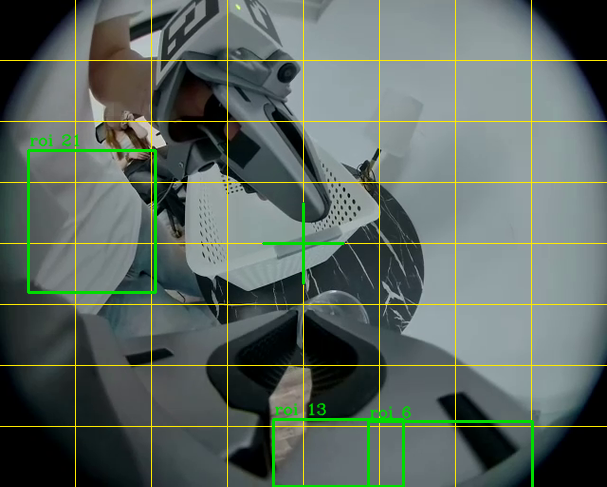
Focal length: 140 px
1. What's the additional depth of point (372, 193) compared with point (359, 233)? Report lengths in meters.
Approximately 0.094 m.
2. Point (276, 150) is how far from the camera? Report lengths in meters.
Approximately 0.068 m.
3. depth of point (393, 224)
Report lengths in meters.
Approximately 0.496 m.
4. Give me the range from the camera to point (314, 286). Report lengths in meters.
Approximately 0.342 m.
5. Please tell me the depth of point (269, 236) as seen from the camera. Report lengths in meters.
Approximately 0.381 m.
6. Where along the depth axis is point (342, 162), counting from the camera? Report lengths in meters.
Approximately 0.690 m.
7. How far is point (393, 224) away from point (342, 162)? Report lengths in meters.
Approximately 0.425 m.
